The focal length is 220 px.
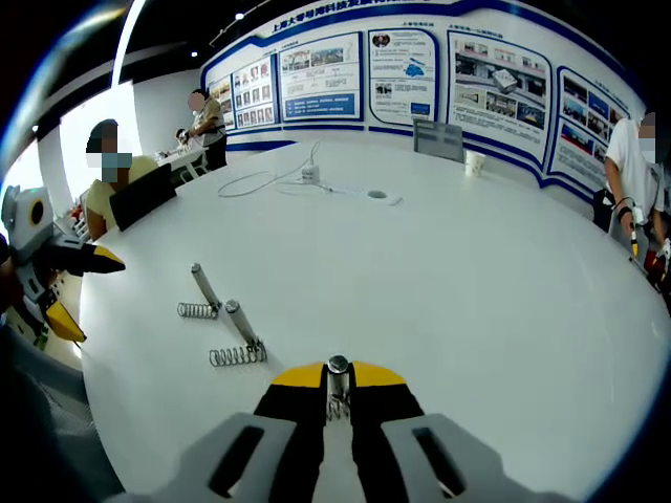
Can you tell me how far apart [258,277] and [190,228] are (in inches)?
9.39

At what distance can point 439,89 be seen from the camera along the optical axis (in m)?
1.344

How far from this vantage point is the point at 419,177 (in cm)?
54.9

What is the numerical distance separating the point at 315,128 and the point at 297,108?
38.3cm

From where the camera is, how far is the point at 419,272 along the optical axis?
251mm

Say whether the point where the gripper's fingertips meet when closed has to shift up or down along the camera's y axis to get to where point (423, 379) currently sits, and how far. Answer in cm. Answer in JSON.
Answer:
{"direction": "down", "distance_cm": 3.6}

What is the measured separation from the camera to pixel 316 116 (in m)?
2.179

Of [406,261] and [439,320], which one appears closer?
[439,320]

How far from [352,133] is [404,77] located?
2.819 ft

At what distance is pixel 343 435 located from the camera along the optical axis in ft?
0.390

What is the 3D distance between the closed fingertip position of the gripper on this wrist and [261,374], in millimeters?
83

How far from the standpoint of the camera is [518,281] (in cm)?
22.9

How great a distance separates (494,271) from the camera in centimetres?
24.7

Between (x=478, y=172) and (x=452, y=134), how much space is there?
115.1 cm

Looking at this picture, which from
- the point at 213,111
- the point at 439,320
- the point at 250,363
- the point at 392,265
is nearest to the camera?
the point at 250,363

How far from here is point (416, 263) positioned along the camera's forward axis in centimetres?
26.5

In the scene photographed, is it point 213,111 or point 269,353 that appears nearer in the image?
point 269,353

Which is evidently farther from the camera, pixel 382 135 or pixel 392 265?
pixel 382 135

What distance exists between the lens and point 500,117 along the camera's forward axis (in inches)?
46.63

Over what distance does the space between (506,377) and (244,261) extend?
1.077 feet

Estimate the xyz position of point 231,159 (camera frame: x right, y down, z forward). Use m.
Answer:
(-2.068, -1.900, 3.537)

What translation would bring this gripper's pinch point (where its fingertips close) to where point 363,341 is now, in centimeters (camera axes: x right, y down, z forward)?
(1.7, 1.0, 5.9)

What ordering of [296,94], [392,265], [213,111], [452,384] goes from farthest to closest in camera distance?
1. [296,94]
2. [213,111]
3. [392,265]
4. [452,384]

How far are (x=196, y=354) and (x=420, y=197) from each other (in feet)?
1.533

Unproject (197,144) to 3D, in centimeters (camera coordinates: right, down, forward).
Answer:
(-157.7, -128.1, 182.8)

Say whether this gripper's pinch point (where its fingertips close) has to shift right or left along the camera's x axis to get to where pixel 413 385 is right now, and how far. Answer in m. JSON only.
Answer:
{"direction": "right", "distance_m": 0.055}

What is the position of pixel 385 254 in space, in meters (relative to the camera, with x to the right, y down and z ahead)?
(0.059, -0.007, 0.281)
